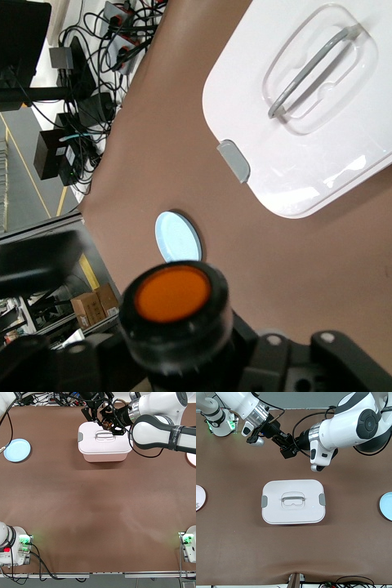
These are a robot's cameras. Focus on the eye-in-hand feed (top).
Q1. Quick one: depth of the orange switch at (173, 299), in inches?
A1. About 3.8 inches.

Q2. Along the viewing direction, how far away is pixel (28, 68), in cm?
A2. About 96.1 centimeters.

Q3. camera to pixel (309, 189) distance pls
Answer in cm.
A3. About 37.0 centimeters.

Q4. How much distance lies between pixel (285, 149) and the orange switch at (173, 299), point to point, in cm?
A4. About 31.7 centimeters.

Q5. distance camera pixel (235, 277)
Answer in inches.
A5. About 29.5 inches.

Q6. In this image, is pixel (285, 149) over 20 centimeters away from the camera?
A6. Yes.

